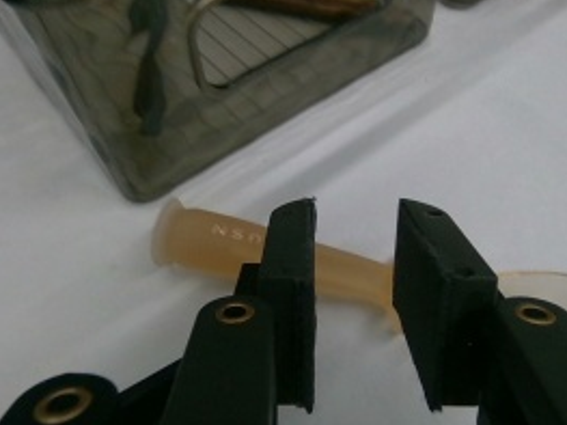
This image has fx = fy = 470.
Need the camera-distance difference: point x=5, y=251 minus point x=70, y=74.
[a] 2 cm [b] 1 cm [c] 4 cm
c
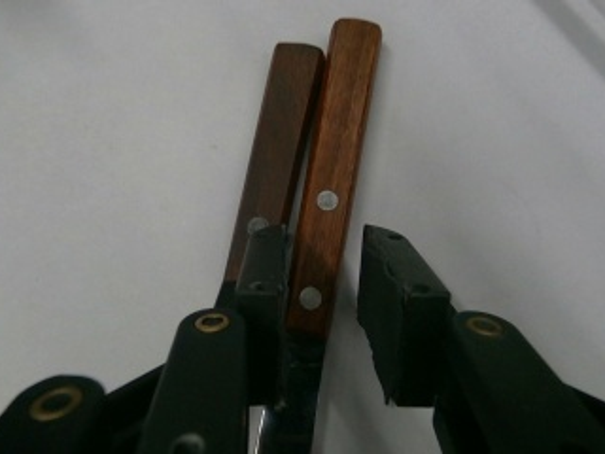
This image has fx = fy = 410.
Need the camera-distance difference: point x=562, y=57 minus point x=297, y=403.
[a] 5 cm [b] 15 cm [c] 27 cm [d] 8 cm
a
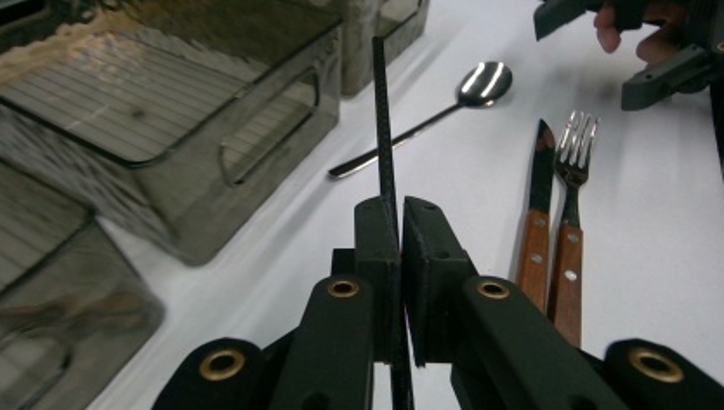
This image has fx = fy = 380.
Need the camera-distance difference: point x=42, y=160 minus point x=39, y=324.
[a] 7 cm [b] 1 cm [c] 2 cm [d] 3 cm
a
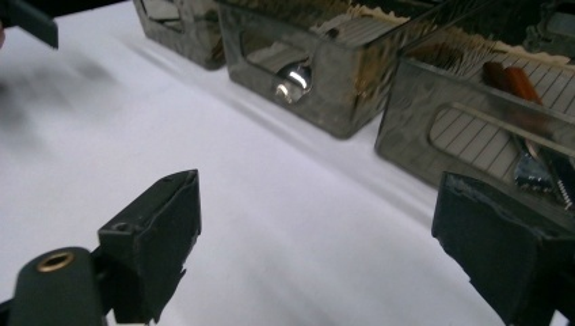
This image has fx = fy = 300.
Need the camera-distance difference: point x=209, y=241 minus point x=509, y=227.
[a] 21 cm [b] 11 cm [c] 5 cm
b
